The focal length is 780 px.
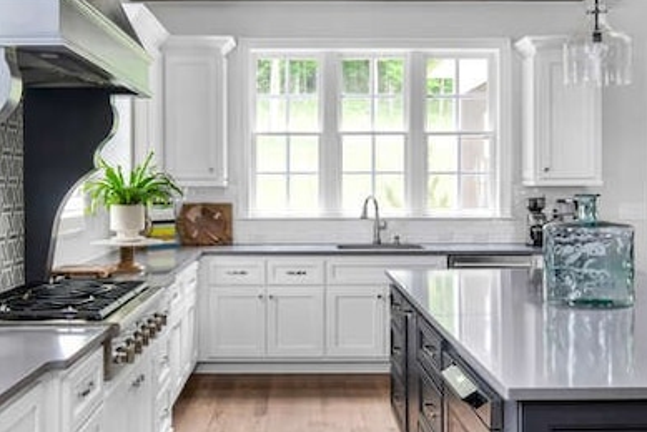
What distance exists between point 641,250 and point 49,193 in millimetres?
4532

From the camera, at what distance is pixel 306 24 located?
5.92 metres

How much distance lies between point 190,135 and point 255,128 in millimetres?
591

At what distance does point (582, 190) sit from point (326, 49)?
221 cm

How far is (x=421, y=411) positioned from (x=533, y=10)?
3.86 metres

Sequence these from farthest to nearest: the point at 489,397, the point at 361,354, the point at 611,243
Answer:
the point at 361,354, the point at 611,243, the point at 489,397

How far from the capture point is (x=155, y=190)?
154 inches

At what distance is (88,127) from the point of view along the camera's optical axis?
318 cm

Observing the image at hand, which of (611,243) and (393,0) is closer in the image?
(611,243)

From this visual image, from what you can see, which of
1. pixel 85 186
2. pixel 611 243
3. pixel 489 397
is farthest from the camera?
pixel 85 186

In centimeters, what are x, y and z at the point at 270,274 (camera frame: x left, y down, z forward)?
(37, 41, 535)

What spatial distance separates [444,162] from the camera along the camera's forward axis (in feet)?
20.0

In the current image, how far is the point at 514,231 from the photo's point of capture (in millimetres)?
5994

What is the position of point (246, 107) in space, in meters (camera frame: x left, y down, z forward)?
(0.59, -0.84, 5.95)

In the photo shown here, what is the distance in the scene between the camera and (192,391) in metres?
5.03

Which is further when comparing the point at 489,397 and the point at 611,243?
the point at 611,243

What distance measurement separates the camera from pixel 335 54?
5.99 meters

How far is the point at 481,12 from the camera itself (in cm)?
595

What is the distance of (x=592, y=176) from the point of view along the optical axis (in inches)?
225

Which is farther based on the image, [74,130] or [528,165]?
[528,165]

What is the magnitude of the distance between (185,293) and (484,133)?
2769 mm

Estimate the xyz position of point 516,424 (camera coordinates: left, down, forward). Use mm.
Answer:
(-439, 475, 1795)

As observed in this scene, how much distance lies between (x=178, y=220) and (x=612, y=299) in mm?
3739
